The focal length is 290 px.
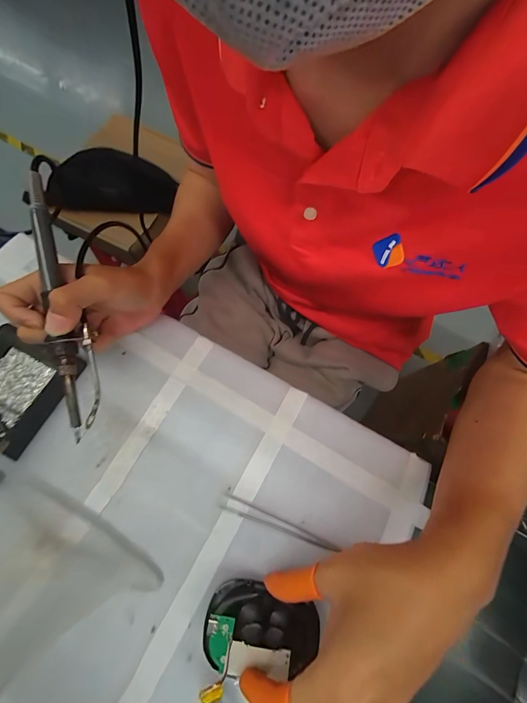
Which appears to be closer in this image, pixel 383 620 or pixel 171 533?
pixel 383 620

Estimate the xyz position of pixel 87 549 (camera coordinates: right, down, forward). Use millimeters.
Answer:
(-145, 164, 236)

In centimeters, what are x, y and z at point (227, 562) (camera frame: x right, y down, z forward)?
(-3.0, 17.9, 24.3)

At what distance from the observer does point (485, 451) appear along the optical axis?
228 millimetres

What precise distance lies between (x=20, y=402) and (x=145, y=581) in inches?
7.62

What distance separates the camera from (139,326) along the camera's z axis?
30.2 centimetres

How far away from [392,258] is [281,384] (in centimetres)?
15.4

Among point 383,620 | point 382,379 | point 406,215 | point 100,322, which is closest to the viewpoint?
point 383,620

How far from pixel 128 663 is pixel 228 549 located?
0.10m

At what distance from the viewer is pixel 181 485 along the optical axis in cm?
26.2

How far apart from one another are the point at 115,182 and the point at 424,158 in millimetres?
658

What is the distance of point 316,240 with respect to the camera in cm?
27.3

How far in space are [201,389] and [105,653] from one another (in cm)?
21.2

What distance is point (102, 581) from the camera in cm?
23.2

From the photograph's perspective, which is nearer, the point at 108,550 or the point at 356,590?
the point at 356,590

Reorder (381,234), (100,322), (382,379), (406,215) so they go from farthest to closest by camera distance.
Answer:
(382,379)
(100,322)
(381,234)
(406,215)

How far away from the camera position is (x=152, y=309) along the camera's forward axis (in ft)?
0.96

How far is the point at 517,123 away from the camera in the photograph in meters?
0.13

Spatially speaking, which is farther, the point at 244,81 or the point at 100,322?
the point at 100,322

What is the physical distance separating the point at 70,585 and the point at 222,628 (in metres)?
0.12

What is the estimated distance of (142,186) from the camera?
2.062ft

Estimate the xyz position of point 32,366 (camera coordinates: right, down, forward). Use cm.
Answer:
(-22.4, 1.5, 27.8)

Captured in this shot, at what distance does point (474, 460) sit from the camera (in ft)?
0.73
